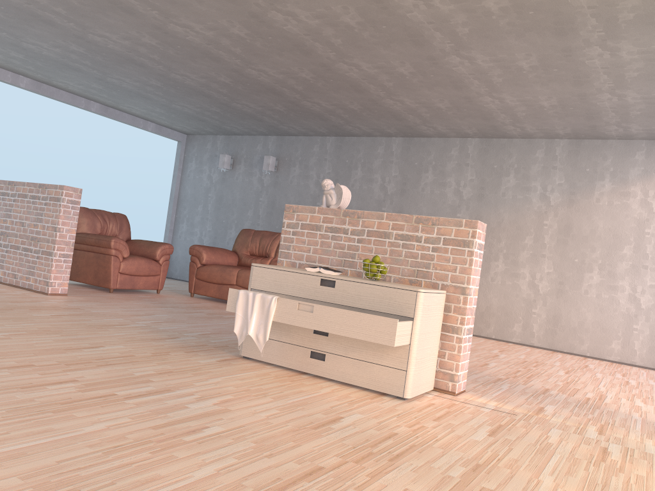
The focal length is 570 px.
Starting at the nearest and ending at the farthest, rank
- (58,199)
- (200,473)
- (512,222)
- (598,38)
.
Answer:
(200,473), (598,38), (58,199), (512,222)

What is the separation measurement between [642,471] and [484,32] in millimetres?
3012

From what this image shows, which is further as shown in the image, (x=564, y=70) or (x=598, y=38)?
(x=564, y=70)

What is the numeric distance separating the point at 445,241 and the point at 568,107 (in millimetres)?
2869

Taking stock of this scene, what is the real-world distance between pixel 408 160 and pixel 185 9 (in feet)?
13.0

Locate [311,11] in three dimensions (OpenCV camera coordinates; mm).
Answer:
(-119, -1701, 4127)

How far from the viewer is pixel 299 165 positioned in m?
8.50

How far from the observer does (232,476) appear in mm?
1757

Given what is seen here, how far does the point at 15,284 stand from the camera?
5.64m

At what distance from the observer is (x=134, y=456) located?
5.94 feet

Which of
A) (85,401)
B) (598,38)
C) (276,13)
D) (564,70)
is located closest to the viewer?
(85,401)

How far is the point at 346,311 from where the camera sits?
3039mm

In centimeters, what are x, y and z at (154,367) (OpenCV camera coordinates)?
(-93, 66, 306)

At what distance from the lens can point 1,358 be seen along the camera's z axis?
2794 mm

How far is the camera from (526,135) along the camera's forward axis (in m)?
6.74

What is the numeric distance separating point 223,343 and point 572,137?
4765 millimetres

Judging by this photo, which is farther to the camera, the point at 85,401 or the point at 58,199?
the point at 58,199

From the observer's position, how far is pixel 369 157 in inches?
312

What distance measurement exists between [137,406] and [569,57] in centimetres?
390

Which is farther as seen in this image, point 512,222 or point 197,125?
point 197,125

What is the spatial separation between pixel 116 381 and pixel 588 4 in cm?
345

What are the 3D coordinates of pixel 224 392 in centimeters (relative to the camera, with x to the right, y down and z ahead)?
(-49, 71, 273)

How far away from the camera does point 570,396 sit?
12.7ft
